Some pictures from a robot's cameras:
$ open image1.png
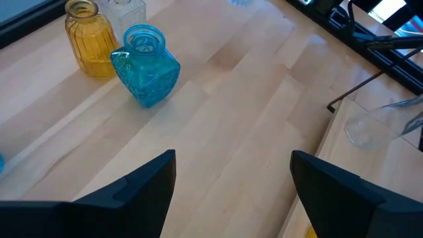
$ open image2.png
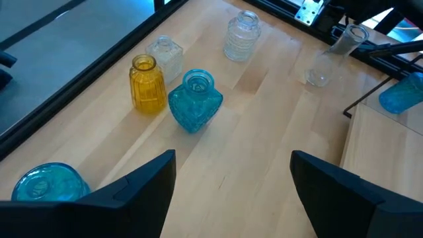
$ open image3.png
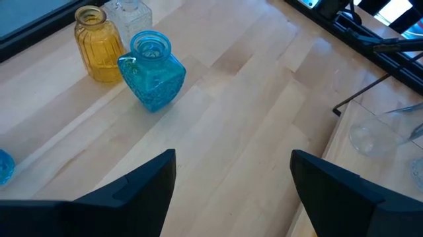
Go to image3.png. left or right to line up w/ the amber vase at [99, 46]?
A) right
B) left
B

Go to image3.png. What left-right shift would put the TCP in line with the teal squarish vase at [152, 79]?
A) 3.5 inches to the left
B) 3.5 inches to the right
A

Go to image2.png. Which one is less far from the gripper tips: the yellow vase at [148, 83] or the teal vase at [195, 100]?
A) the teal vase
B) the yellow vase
A

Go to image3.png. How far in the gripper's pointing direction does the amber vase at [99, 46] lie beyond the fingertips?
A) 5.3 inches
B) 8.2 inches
B

